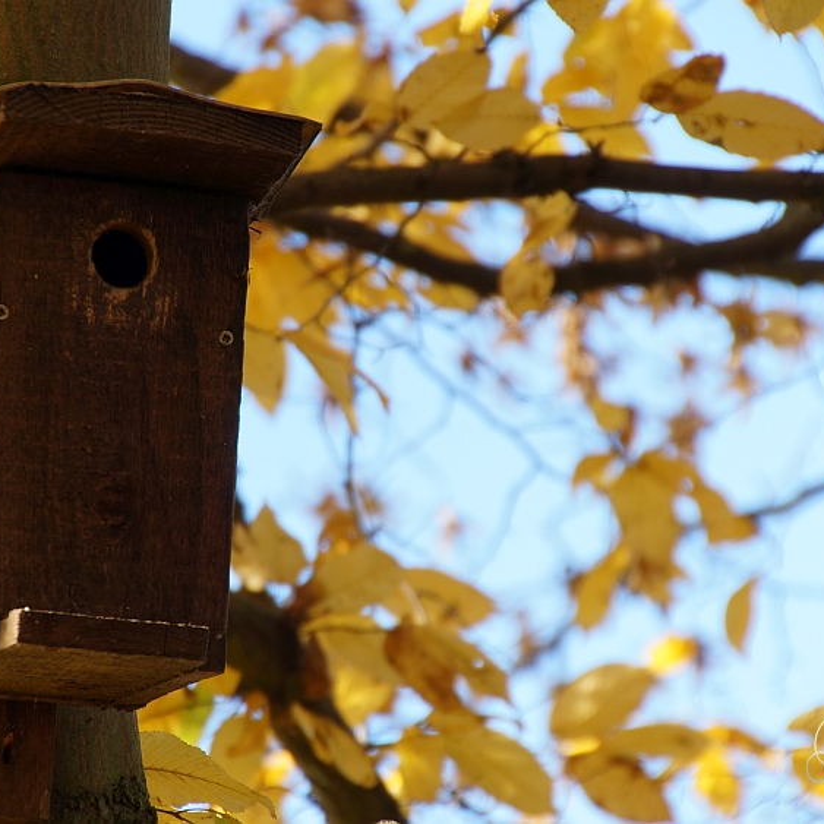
If I'm looking through this camera, how far away is the birdhouse floor panel near (x=66, y=660), in centimeters? A rough figure will do. -> 101
